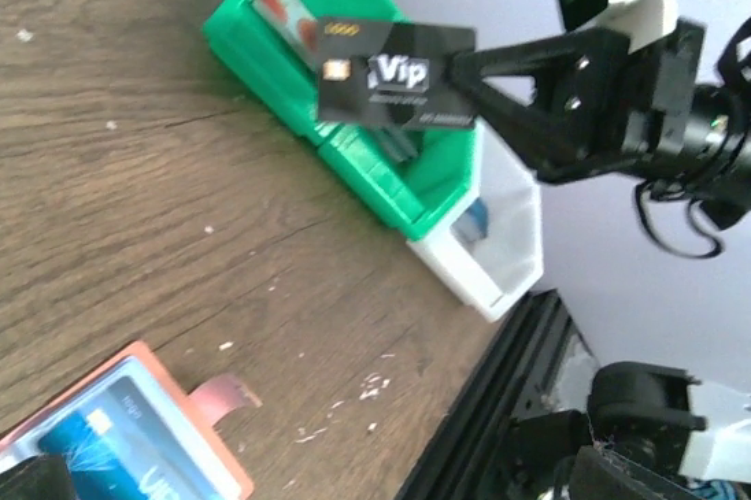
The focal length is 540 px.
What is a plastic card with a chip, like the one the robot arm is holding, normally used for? Making payments
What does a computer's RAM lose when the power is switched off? The data stored in it
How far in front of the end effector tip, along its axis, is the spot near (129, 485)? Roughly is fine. roughly 0.11 metres
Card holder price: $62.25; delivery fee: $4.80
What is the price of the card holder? The card holder costs $62.25.
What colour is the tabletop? Brown
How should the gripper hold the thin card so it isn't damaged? Grip it gently, without bending it
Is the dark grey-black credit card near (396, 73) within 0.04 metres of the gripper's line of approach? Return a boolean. false
